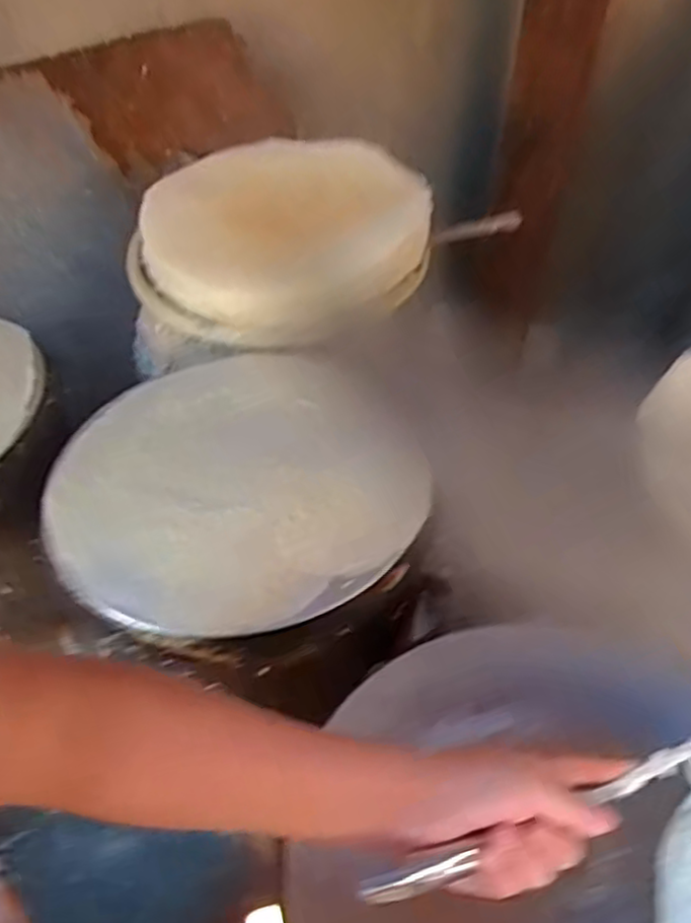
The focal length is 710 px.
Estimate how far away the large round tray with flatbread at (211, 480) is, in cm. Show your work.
Endpoints: (42, 497), (431, 497)
Real size ≈ 37.1 cm
Apparent size = 431 - 42 = 389 px
Distance from the camera = focal length × real size / apparent size = 710 × 37.1 / 389 = 67.7 cm
